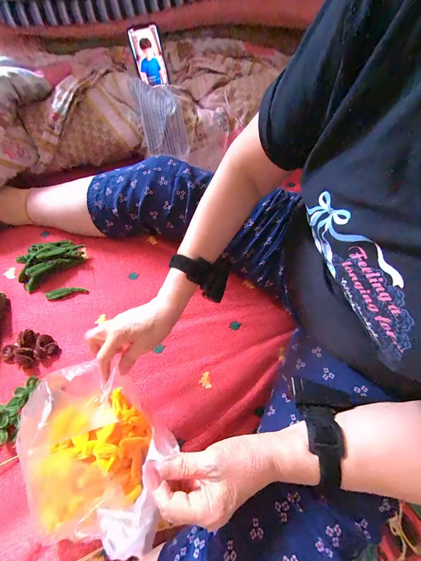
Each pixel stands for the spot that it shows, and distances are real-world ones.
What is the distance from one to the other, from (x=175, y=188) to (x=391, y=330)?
14.70 inches

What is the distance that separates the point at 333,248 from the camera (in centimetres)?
23.9

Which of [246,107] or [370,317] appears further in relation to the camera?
[246,107]

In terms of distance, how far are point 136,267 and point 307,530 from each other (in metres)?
0.464

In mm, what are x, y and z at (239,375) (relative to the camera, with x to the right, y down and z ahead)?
(52, 173, 420)

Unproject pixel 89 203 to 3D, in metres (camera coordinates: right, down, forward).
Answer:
(-0.241, -0.154, 0.458)

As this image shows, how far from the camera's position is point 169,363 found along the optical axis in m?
0.425

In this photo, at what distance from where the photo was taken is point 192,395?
0.402m

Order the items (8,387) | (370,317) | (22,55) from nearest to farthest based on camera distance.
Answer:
(370,317) < (8,387) < (22,55)

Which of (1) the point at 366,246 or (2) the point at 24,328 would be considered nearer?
(1) the point at 366,246

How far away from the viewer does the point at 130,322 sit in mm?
312

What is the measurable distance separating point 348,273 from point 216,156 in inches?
17.24

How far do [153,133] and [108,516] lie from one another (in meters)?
0.654

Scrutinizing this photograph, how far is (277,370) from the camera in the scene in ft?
1.394

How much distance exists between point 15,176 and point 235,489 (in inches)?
25.64

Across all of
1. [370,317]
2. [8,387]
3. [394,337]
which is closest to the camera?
[394,337]

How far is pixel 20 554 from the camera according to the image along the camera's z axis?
293mm

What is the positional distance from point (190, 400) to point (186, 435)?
0.165ft

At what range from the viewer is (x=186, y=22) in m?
0.465

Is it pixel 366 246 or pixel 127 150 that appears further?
pixel 127 150

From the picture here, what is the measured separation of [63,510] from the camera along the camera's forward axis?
0.284m

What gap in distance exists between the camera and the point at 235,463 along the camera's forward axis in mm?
236

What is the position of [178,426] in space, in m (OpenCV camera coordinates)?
(-0.052, 0.239, 0.375)
